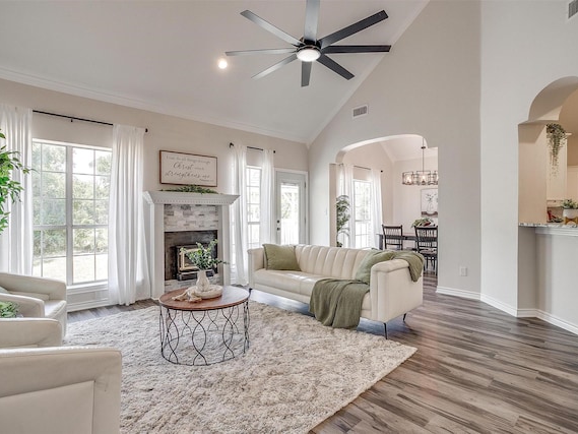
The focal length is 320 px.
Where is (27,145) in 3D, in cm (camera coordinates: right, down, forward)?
(-320, -87, 397)

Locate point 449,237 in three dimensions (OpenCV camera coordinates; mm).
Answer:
(2478, 313, 4945)

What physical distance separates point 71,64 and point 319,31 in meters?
3.39

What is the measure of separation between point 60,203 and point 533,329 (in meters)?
6.02

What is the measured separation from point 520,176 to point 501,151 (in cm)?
45

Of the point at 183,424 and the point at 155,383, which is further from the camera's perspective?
the point at 155,383

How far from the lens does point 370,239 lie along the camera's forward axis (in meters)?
9.04

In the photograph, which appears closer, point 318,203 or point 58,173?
point 58,173

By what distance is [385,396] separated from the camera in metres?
2.25

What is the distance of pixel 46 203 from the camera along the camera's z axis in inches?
169

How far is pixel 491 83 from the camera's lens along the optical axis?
438 centimetres

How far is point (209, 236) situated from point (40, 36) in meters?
3.42

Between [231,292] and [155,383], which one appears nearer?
[155,383]

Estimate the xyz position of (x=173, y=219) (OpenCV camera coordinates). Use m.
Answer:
(-1.86, 0.03, 5.18)

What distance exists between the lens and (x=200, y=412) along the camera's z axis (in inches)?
81.9

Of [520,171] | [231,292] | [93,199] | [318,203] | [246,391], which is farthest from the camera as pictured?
[318,203]

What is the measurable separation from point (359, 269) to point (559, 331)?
2.19 meters

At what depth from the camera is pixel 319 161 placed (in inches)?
280

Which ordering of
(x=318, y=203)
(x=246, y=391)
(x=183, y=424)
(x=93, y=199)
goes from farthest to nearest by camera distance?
1. (x=318, y=203)
2. (x=93, y=199)
3. (x=246, y=391)
4. (x=183, y=424)

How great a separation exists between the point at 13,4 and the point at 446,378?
543 cm

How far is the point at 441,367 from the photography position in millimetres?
2668

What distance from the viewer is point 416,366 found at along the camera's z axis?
8.81ft

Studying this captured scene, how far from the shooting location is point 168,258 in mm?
5122
